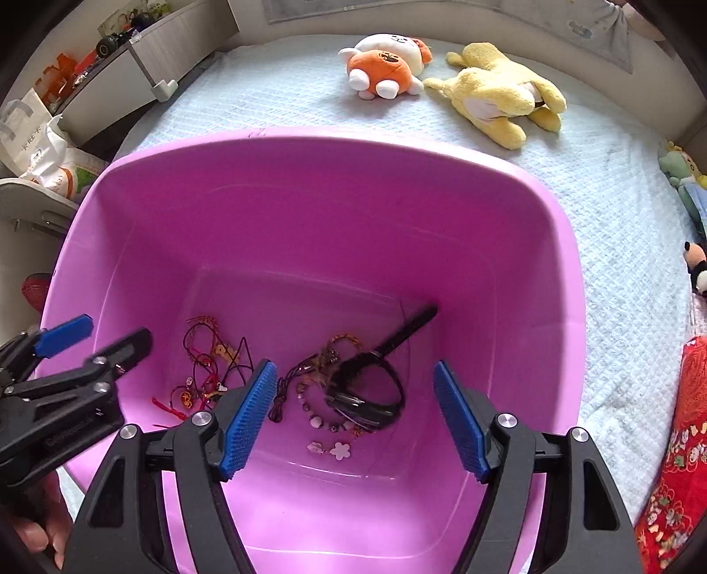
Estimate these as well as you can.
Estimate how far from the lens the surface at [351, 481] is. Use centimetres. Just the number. 23.2
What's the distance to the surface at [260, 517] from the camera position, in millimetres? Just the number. 144
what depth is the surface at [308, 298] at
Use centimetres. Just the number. 28.5
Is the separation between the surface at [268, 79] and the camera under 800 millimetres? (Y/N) Y
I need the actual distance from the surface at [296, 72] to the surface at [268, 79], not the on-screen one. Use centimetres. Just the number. 6.5
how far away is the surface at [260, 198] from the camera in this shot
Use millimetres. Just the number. 169
